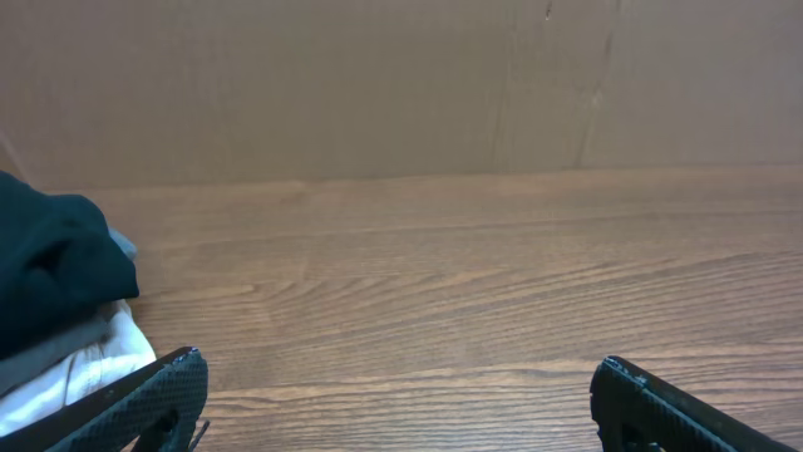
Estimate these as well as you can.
> Compared to the grey cloth at (23, 364), is the black cloth at (68, 271) down or up on screen?
up
> In the picture, do the jaws of the gripper sit to the left or to the right of the grey cloth at (23, 364)?
right
> State whether the black cloth at (68, 271) appears to the left or right of the gripper in the photo.
left
